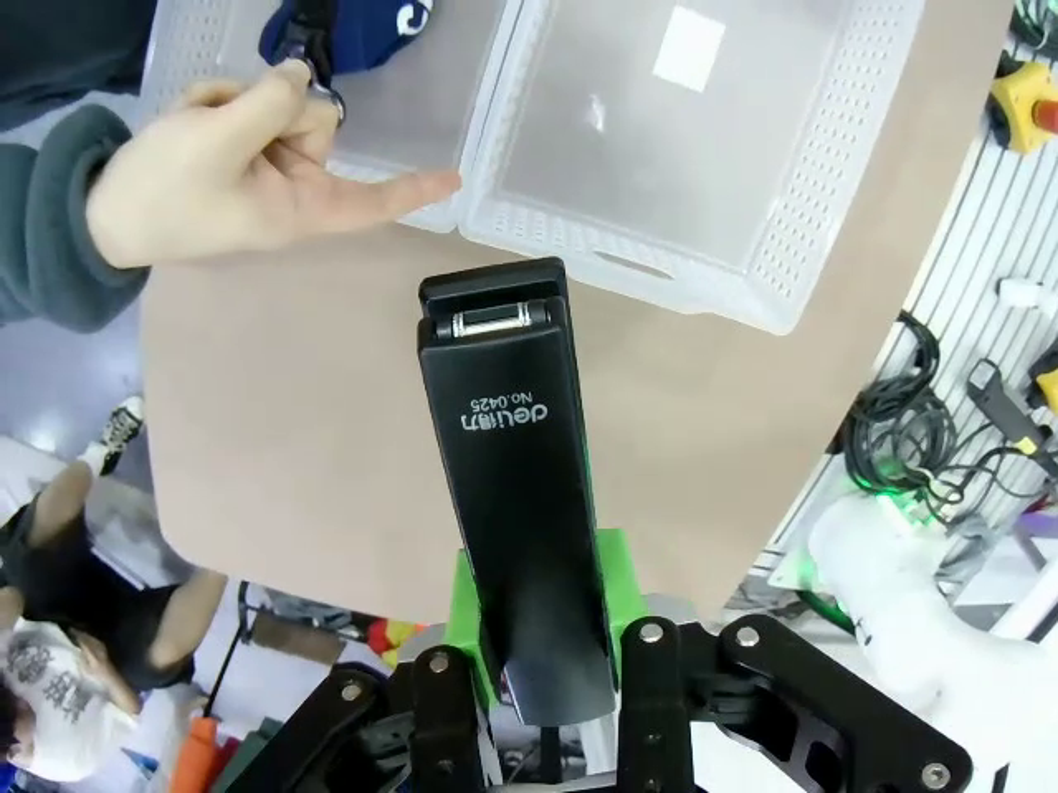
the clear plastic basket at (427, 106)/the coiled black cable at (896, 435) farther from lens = the coiled black cable
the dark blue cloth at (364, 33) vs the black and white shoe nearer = the dark blue cloth
